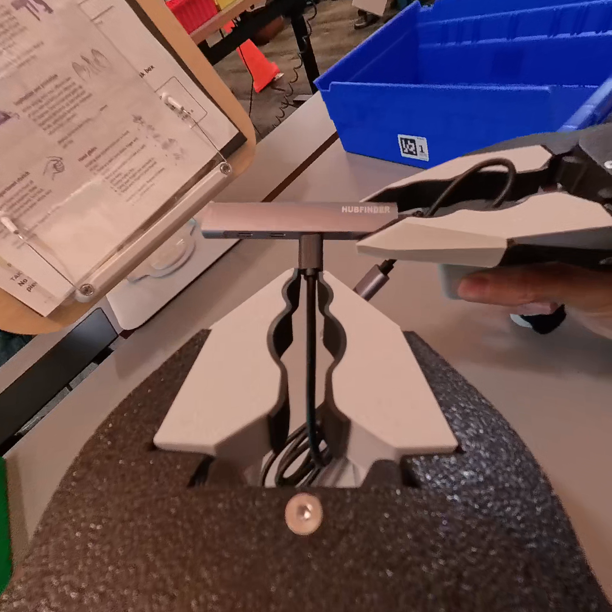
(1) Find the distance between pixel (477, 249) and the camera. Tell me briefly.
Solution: Approximately 5.2 in.
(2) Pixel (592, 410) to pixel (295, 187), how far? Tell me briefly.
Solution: 16.3 in or so.
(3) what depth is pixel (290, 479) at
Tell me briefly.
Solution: Close to 8.8 in.
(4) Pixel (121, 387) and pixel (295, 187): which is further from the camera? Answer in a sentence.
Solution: Pixel (295, 187) is the more distant one.
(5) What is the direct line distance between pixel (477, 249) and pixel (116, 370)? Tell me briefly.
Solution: Straight line: 15.9 in.
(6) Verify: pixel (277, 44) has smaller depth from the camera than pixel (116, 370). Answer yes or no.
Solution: No
